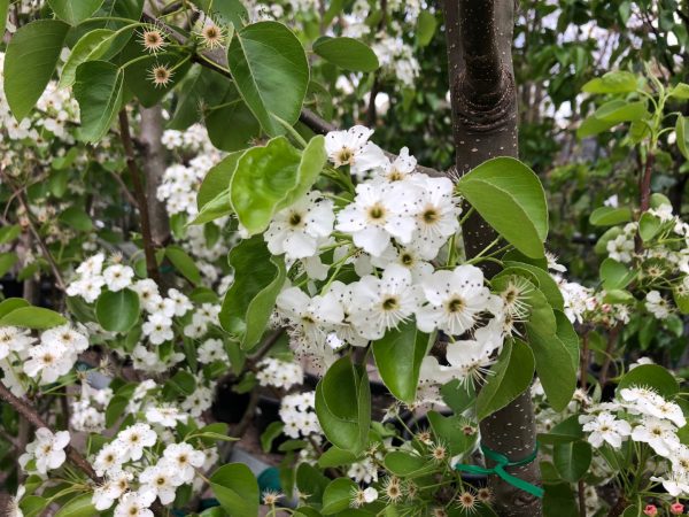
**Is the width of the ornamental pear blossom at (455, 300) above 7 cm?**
nope

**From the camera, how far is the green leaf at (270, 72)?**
43.2 cm

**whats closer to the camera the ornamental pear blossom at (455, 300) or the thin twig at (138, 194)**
the ornamental pear blossom

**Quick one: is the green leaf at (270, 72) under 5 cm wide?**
yep

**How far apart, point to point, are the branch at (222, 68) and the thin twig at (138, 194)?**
24.5 cm

